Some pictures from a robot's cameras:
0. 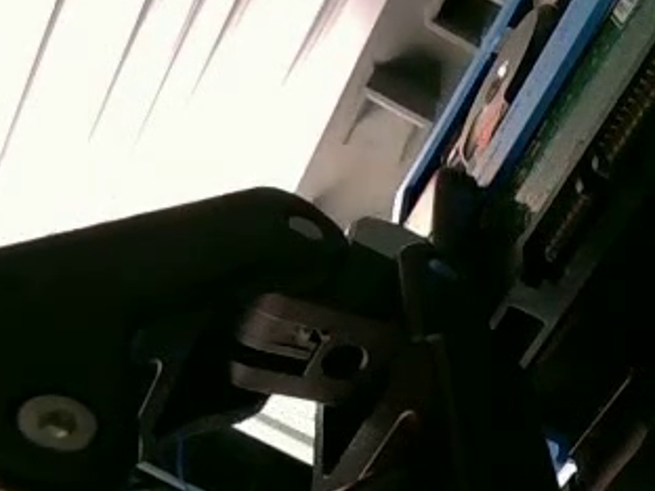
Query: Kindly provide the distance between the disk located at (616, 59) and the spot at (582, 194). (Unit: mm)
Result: 22 millimeters
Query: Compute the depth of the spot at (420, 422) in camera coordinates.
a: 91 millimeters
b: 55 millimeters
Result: a
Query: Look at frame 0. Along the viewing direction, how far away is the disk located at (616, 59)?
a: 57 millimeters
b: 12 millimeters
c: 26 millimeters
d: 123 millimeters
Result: d
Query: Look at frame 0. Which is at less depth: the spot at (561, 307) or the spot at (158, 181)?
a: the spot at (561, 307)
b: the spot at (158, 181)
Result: a
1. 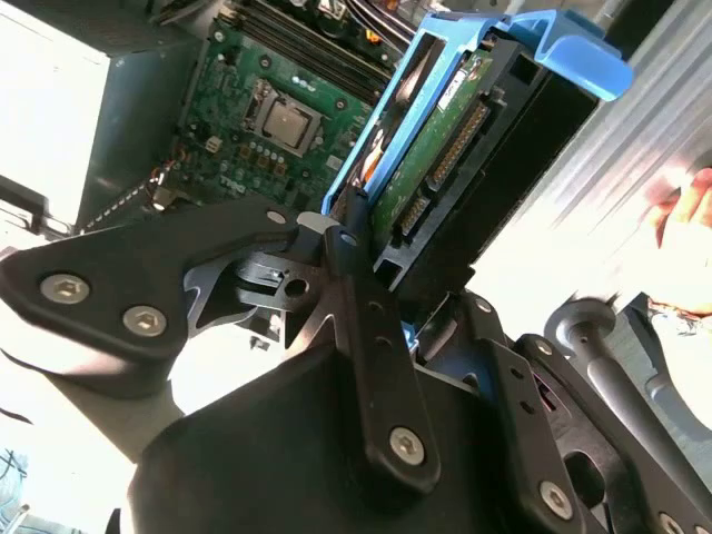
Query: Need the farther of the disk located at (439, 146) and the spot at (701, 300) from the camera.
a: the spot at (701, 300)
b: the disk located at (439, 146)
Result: a
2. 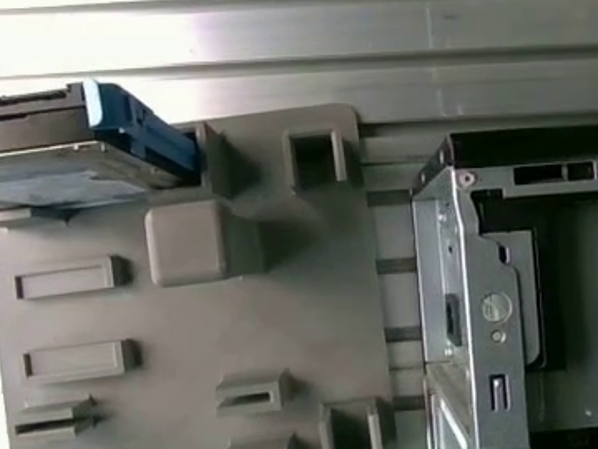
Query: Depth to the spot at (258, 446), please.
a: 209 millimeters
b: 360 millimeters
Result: b
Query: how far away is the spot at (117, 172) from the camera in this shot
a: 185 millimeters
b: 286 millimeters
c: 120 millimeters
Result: b
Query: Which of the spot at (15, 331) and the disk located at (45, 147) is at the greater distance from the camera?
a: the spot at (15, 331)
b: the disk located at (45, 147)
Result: a
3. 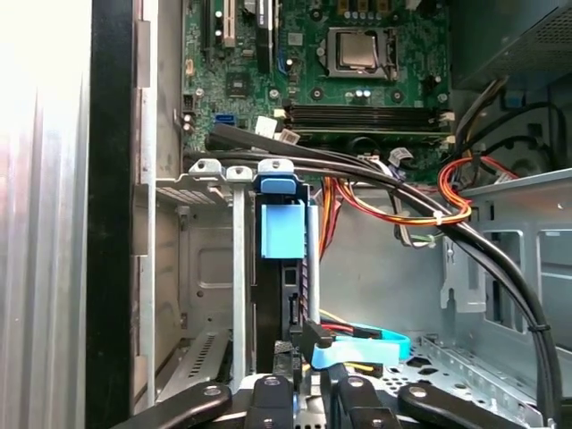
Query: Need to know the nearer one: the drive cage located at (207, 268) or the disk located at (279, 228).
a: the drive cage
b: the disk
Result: b
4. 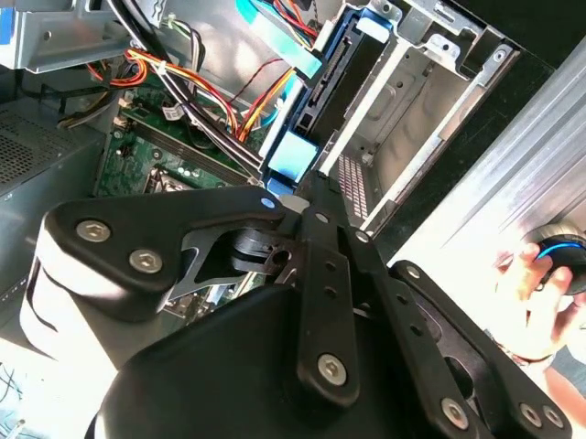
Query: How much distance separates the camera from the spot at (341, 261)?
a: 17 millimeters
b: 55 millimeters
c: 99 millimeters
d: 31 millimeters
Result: c
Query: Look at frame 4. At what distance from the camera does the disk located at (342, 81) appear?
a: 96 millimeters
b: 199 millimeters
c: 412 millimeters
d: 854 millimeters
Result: b
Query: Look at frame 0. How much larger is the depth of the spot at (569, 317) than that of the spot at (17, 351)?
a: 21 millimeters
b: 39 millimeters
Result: b
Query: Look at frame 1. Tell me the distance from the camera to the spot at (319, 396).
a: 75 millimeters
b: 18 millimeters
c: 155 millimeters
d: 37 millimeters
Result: a
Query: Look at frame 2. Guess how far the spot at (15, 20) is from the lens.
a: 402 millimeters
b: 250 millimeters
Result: a
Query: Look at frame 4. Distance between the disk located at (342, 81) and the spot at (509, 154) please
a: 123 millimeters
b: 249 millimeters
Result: b
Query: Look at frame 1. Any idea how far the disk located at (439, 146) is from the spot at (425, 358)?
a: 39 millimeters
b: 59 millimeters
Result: b
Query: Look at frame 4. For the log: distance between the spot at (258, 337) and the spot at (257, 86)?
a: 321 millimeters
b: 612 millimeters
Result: a
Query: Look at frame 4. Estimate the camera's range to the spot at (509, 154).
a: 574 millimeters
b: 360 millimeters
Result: b
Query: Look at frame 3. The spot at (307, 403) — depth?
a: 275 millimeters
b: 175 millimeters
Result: b
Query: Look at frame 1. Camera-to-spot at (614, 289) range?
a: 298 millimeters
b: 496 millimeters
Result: b
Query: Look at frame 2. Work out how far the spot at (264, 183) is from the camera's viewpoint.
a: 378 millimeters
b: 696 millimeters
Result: a
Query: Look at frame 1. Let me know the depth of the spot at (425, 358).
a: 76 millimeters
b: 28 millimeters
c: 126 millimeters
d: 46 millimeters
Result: c
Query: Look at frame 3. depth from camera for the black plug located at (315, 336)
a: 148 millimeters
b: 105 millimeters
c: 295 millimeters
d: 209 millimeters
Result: a
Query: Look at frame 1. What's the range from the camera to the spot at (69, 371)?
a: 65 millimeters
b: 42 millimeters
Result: a
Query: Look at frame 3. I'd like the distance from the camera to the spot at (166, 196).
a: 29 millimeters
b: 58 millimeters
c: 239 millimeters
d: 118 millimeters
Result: c
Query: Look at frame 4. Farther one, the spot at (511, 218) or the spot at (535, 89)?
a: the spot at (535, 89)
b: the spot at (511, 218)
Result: b
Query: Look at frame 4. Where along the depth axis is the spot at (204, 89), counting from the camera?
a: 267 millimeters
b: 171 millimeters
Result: a
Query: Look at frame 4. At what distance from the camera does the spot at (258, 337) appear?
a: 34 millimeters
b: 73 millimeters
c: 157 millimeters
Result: b
